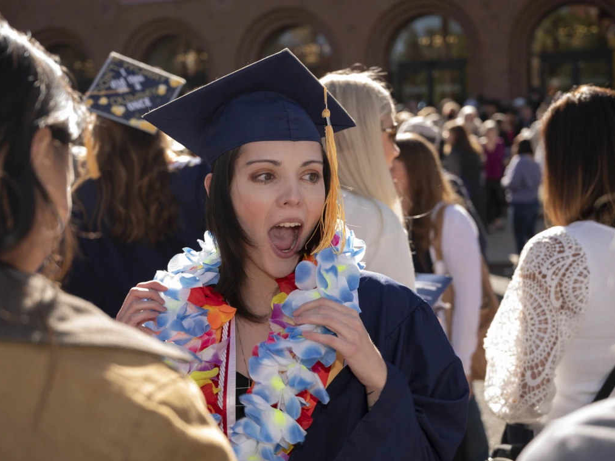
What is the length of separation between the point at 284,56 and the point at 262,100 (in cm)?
15

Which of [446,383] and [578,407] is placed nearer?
[446,383]

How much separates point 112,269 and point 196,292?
136 cm

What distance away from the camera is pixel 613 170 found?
2416 mm

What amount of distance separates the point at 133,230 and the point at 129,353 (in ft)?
7.65

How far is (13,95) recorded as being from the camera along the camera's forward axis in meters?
1.05

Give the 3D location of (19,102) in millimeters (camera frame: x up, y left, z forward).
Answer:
(194, 438, 1055)

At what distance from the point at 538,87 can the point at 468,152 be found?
1317 cm

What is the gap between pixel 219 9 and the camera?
2288 centimetres

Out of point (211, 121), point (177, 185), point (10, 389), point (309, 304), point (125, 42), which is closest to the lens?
point (10, 389)

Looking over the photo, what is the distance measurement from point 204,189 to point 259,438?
182 cm

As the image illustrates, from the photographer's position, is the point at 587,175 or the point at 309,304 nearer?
the point at 309,304

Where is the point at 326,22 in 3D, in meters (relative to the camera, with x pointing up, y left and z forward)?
(6.54, -0.60, 21.96)

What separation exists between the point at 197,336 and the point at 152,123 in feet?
2.15

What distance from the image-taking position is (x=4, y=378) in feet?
3.12

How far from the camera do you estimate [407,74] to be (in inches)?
892

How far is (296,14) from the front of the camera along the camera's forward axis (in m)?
22.7

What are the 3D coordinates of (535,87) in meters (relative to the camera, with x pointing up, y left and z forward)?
(4.30, -6.84, 21.00)

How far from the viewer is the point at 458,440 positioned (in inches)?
73.2

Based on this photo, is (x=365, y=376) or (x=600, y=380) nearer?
(x=365, y=376)

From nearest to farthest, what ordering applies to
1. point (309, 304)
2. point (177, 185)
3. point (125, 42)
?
1. point (309, 304)
2. point (177, 185)
3. point (125, 42)

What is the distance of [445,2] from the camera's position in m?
21.3

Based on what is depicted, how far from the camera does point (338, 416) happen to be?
1858 millimetres
